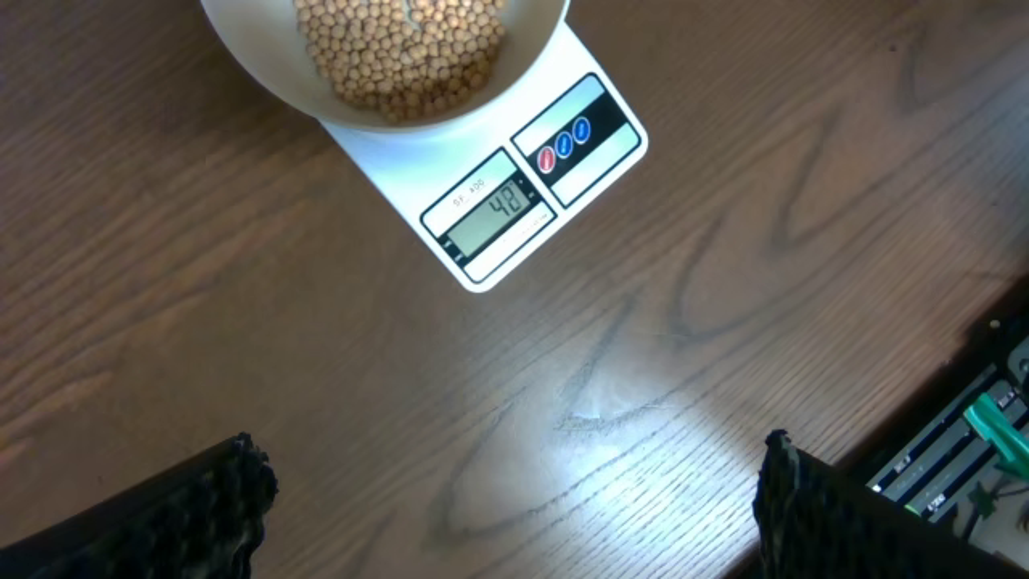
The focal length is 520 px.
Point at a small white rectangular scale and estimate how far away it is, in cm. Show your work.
Location: (487, 184)
Endpoints: (401, 213), (588, 50)
Span in the image = √((588 - 401)² + (213 - 50)²) = 248 px
Actual span ≈ 15.1 cm
Distance = focal length × actual span / span in the image = 520 × 15.1 / 248 = 31.7 cm
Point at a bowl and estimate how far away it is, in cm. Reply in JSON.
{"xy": [259, 34], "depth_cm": 24.7}
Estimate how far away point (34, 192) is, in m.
0.306
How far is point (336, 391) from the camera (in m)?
0.330
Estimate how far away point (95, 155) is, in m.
0.309
